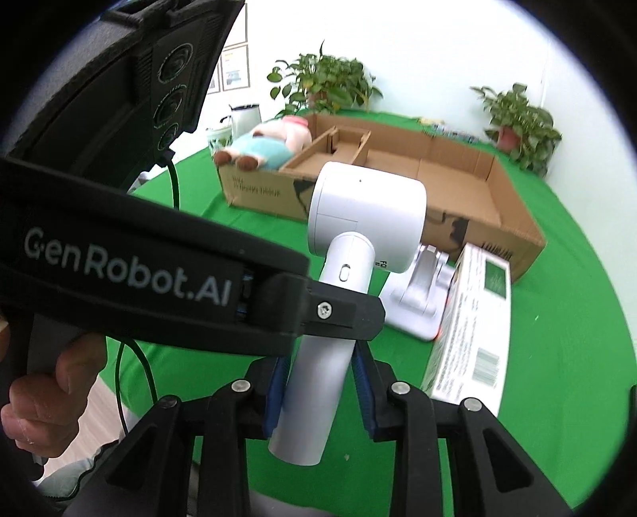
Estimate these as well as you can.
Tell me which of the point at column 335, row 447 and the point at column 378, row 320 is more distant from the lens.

The point at column 335, row 447.

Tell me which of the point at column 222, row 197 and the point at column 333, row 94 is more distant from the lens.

The point at column 333, row 94.

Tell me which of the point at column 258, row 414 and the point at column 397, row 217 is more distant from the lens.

The point at column 397, row 217.

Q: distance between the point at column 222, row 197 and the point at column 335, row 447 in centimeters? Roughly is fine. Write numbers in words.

Forty-two centimetres.

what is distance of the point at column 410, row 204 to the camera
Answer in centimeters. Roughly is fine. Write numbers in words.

Twelve centimetres.

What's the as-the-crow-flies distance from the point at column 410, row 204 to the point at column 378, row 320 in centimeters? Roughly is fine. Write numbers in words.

Six centimetres.

